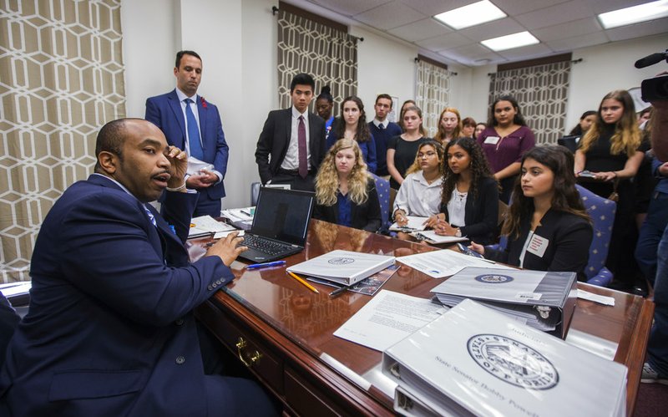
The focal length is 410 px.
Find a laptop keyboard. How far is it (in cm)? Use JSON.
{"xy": [265, 245], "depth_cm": 133.2}
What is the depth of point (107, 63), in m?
2.440
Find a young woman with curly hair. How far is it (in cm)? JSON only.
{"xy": [616, 175], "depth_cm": 216.5}
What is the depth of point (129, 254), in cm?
86.7
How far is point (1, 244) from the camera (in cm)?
227.0
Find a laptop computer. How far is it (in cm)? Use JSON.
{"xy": [278, 225], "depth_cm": 138.5}
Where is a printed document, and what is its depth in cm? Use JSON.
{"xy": [446, 262], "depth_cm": 118.7}
